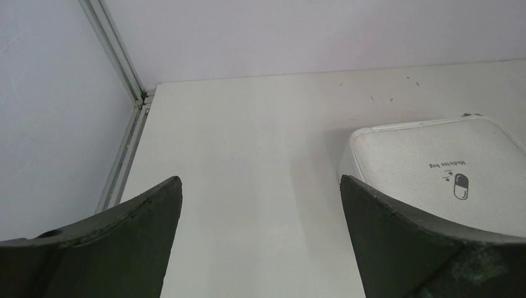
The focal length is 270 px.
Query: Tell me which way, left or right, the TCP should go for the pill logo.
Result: My answer: right.
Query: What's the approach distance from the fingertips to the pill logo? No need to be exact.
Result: Roughly 10 cm ahead of the tips.
